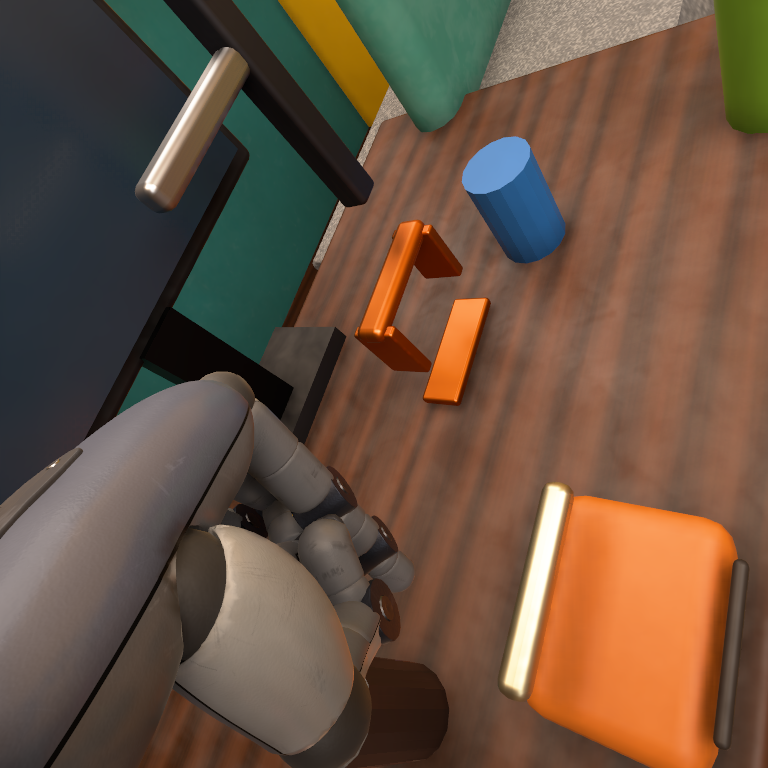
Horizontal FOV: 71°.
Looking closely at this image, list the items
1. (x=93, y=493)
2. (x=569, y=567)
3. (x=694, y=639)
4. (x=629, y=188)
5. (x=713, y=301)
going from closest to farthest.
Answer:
(x=93, y=493) → (x=694, y=639) → (x=569, y=567) → (x=713, y=301) → (x=629, y=188)

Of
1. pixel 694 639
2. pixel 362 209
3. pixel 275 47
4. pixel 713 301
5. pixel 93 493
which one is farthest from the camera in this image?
pixel 275 47

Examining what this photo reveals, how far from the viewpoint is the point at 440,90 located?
76.6cm

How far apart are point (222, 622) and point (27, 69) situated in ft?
1.695

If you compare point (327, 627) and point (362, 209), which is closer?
point (327, 627)

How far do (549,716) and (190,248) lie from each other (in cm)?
52.7

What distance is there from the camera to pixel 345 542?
0.480 ft

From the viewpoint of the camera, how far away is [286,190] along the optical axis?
6.671ft

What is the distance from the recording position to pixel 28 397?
441 mm

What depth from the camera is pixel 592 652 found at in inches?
13.08

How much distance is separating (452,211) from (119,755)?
70.3 cm

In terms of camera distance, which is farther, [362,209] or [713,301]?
[362,209]

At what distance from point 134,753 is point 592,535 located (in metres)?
0.344

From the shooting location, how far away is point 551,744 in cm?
38.2

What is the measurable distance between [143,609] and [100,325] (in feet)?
1.541

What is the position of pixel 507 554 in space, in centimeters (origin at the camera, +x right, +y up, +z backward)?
(10.7, -14.7, -46.0)

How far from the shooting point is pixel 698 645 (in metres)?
0.306

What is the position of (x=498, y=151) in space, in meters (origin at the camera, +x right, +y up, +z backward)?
(0.114, 0.232, -0.531)

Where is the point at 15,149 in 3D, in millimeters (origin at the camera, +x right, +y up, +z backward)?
(-293, 187, -424)

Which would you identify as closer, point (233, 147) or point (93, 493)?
point (93, 493)

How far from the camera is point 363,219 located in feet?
2.655

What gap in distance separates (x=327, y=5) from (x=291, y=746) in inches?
90.77

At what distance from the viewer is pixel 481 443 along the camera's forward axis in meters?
0.523
